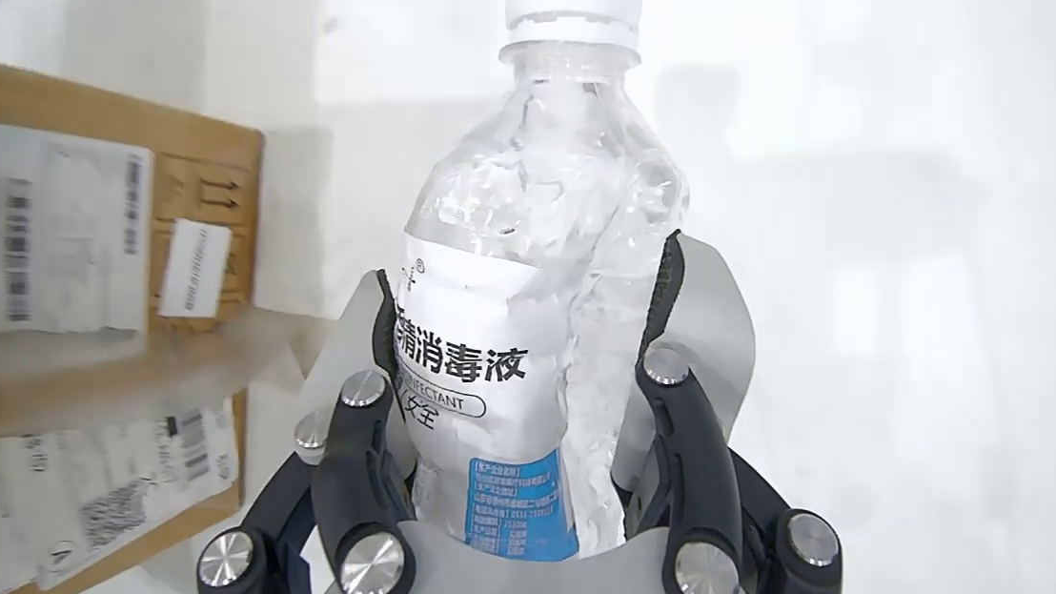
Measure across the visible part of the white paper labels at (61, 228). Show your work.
True size ≈ 8.7 cm
Edge pixels: (61, 133), (61, 333)
Size in the image = 333 - 133 = 200 px
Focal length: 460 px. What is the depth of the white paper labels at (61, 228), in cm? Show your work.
Distance = focal length * true size / size in the image = 460 * 8.7 / 200 = 20.0 cm
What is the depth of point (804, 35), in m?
0.163
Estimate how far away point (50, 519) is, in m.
0.192
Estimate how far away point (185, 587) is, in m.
0.312
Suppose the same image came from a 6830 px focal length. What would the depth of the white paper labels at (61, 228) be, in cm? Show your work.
Distance = focal length * true size / size in the image = 6830 * 8.7 / 200 = 297.1 cm
